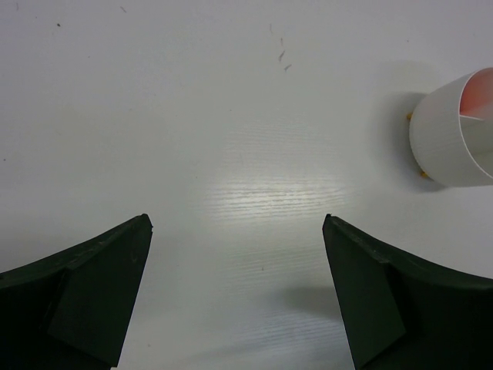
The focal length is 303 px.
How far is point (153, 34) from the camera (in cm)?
35.3
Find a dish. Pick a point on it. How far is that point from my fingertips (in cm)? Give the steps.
Where the fingertips would meet: at (235, 222), depth: about 14.9 cm
Dish: at (442, 138), depth: about 36.5 cm
Ahead = object depth - fingertip depth = 36.5 - 14.9 = 21.6 cm
Right of the fingertips: about 24.2 cm
Down from the fingertips: about -7.4 cm
Total distance = sqrt(ahead^2 + right^2 + down^2) = sqrt(21.6^2 + 24.2^2 + (-7.4)^2) = 33.3 cm
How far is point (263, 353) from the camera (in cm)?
35.0
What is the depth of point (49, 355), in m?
0.076
